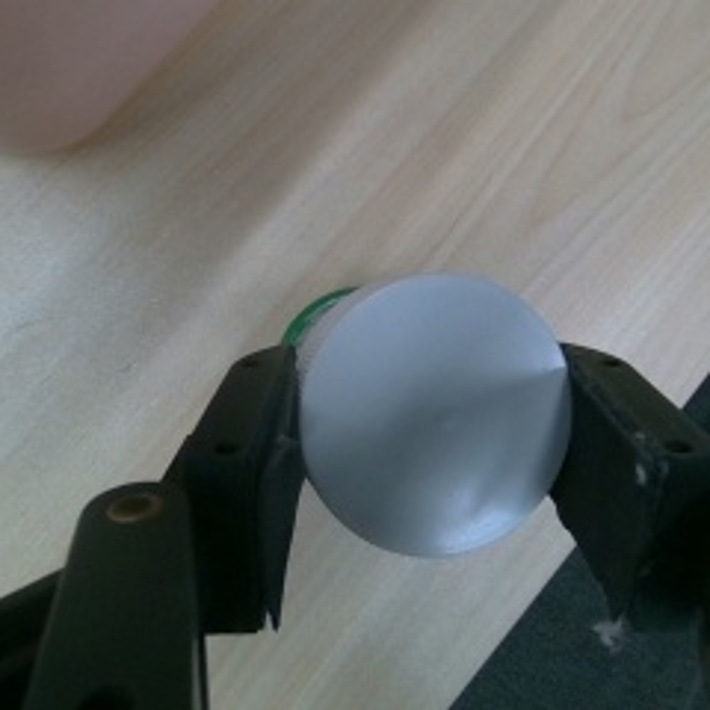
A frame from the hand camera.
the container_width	38 millimetres
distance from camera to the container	86 millimetres
